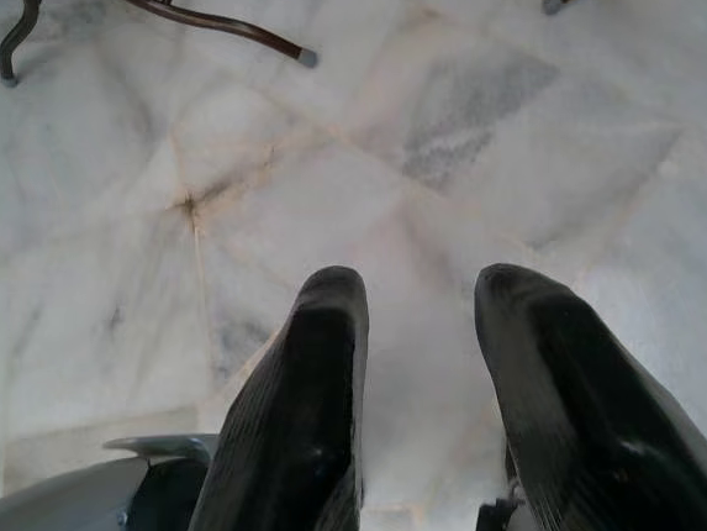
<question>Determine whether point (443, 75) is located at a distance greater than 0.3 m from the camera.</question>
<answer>Yes.</answer>
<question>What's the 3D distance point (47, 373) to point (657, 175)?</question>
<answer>About 0.994 m.</answer>
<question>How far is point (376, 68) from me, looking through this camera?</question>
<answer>About 0.818 m.</answer>
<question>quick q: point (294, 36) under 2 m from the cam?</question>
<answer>Yes.</answer>
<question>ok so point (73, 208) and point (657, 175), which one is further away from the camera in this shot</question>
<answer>Point (73, 208).</answer>
